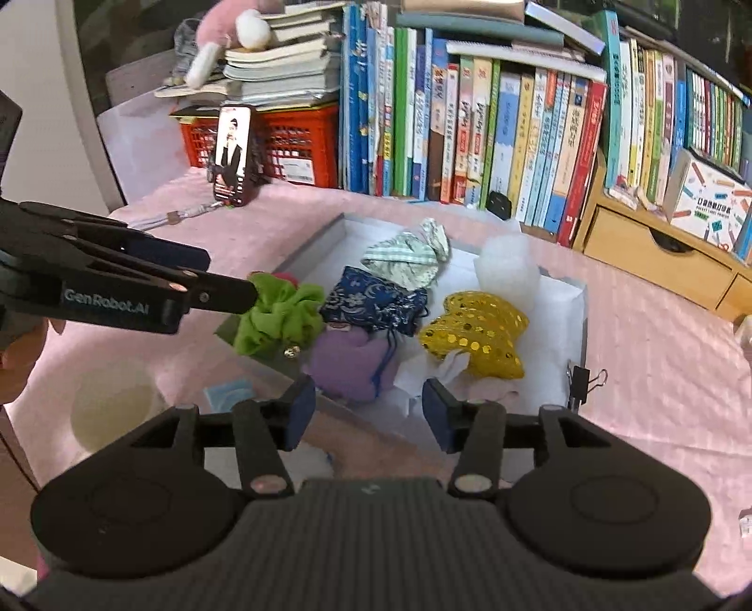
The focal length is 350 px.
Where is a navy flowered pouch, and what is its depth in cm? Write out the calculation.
Location: (371, 305)
Endpoints: (330, 291), (421, 319)
Apparent span = √((421 − 330)² + (319 − 291)²) = 95 px
Actual span ≈ 8.6 cm
Depth = focal length × actual span / apparent span = 350 × 8.6 / 95 = 31.7 cm
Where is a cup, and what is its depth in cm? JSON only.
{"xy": [117, 409], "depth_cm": 19.1}
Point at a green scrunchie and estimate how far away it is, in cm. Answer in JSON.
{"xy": [278, 319], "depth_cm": 25.8}
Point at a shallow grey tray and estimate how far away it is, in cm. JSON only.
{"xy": [324, 230], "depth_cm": 39.7}
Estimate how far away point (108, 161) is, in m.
0.491
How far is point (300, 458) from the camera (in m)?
0.239
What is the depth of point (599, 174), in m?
0.343
